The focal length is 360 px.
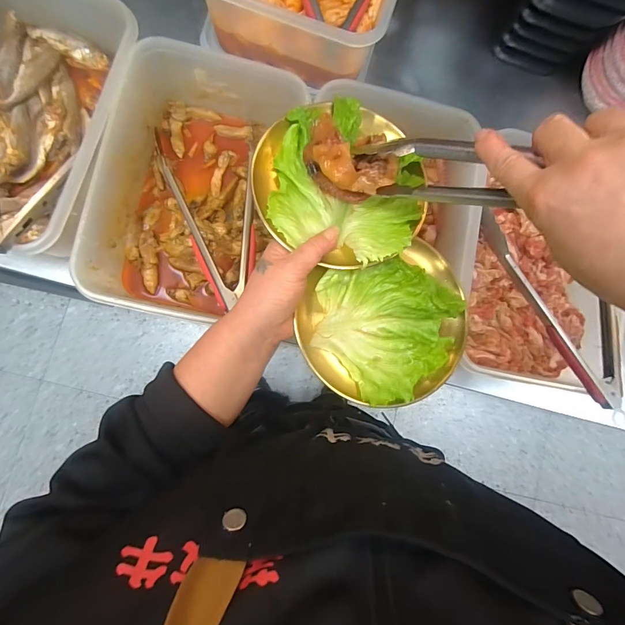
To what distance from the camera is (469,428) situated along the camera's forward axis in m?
1.352

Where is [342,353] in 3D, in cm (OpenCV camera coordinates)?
(2.8, 3.8, 33.7)

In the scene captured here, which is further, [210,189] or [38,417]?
[38,417]

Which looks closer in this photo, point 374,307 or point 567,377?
point 374,307

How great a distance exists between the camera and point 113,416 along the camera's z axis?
0.967 ft

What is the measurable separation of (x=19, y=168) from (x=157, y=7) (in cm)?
56.9

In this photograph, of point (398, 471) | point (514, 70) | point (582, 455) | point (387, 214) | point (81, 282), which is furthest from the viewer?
point (582, 455)

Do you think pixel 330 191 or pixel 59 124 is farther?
pixel 59 124

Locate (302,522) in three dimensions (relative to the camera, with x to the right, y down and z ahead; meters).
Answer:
(-0.006, 0.118, 0.205)

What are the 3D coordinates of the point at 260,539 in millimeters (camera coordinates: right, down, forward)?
(-28, 121, 194)

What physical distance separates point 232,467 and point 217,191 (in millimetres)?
370

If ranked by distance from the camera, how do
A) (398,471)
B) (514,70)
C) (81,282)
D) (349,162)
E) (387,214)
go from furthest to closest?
(514,70) → (81,282) → (387,214) → (349,162) → (398,471)

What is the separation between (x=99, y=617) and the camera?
0.535ft

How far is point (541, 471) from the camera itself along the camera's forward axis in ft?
4.483

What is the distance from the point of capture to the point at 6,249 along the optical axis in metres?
0.362

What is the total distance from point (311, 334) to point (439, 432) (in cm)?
116.7

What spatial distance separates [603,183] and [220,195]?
420mm

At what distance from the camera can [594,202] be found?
0.176 metres

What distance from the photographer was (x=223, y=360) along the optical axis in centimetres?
29.9

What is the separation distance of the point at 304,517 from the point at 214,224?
38.2 cm

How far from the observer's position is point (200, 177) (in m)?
0.502

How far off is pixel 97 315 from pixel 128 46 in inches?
40.58

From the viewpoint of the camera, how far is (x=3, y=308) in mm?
1213
